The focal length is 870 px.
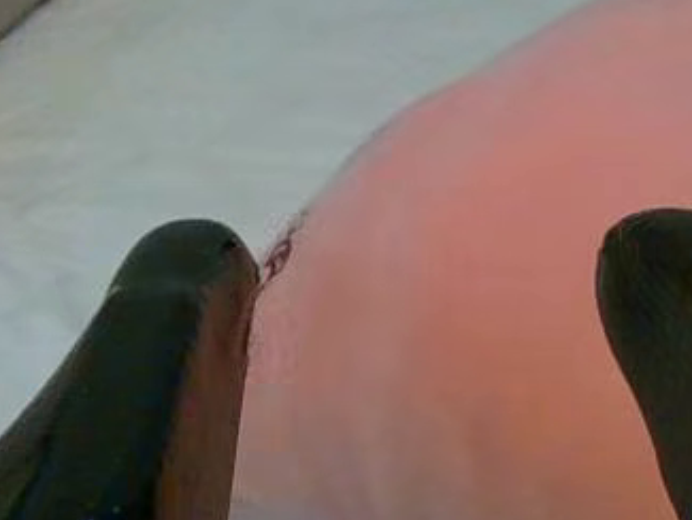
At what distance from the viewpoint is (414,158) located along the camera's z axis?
0.257 metres

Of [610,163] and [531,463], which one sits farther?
[610,163]

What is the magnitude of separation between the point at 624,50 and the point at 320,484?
167 millimetres

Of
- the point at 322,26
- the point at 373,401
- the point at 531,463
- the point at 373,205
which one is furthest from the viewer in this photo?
the point at 322,26

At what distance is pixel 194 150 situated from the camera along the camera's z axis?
1.747ft

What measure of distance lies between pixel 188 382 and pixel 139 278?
0.76 inches

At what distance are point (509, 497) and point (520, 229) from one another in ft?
0.212

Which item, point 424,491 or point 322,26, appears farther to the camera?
point 322,26

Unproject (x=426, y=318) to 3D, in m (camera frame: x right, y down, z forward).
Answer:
(0.020, 0.014, 0.210)

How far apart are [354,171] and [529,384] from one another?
0.363 feet

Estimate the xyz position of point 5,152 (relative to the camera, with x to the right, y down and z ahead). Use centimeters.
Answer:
(-21.8, -6.9, 55.5)

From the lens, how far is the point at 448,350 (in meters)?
0.203

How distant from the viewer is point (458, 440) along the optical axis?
19.6 centimetres

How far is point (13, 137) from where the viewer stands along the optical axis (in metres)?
0.570

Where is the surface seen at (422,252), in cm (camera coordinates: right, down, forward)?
(2.0, -0.2, 22.2)

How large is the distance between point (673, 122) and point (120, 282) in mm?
191

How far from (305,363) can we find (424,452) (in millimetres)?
46

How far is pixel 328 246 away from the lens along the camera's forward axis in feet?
0.822

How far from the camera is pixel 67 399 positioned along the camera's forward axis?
68 mm

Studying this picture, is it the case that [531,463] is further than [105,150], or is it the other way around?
[105,150]

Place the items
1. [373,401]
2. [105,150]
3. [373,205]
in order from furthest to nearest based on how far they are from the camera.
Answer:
1. [105,150]
2. [373,205]
3. [373,401]

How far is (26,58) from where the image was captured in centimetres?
67.8

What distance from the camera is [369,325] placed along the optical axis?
8.74 inches
